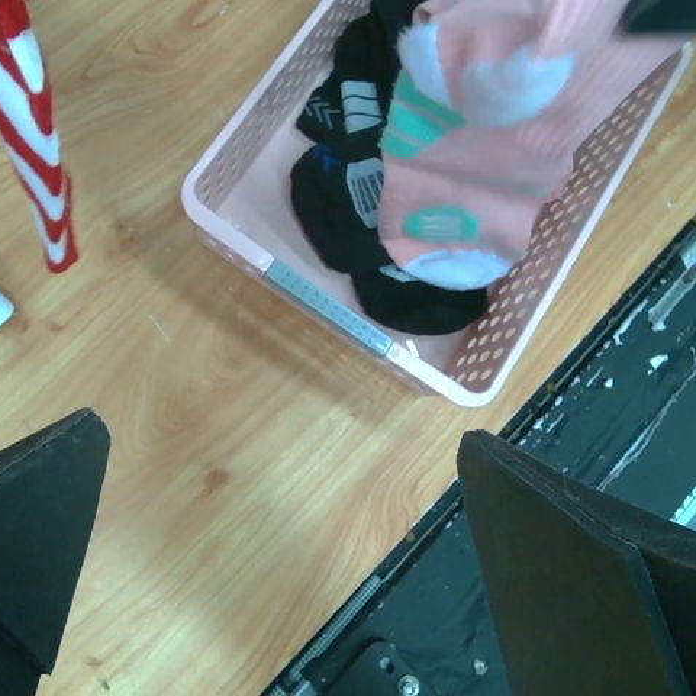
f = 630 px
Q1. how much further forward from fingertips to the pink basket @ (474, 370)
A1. approximately 155 millimetres

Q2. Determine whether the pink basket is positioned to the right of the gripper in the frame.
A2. yes

